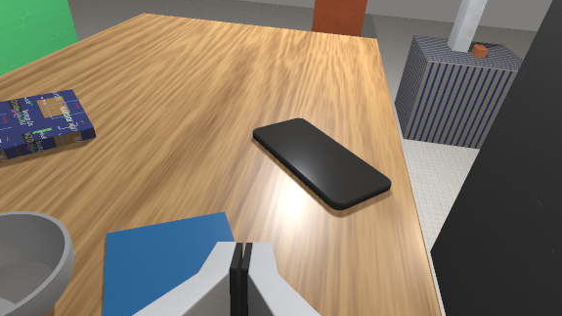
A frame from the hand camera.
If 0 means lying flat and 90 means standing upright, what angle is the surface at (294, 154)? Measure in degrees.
0

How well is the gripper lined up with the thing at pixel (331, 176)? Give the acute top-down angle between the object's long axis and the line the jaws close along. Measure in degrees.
57

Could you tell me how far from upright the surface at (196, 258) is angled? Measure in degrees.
90

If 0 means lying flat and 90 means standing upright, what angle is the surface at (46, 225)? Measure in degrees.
85

